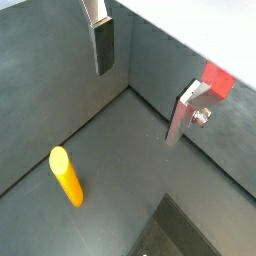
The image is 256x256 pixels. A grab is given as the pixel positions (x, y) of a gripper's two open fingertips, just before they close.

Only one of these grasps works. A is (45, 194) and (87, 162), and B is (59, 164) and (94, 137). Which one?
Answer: A

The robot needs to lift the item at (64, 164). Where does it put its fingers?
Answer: [[51, 185], [79, 161]]

